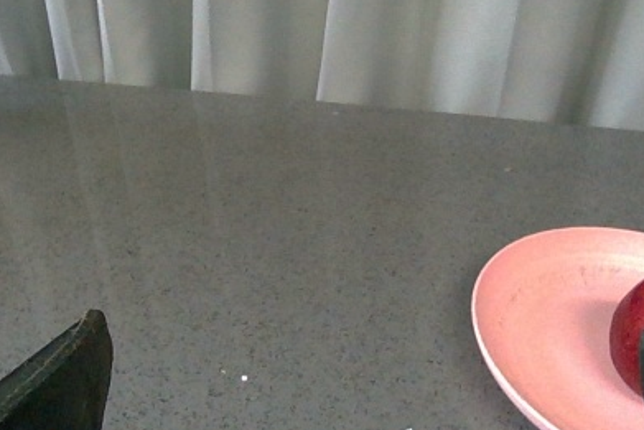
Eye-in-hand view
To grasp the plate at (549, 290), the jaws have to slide right.
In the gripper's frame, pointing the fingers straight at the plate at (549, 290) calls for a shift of 6.5 inches right and 8.9 inches down.
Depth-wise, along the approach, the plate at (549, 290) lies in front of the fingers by 11.9 inches.
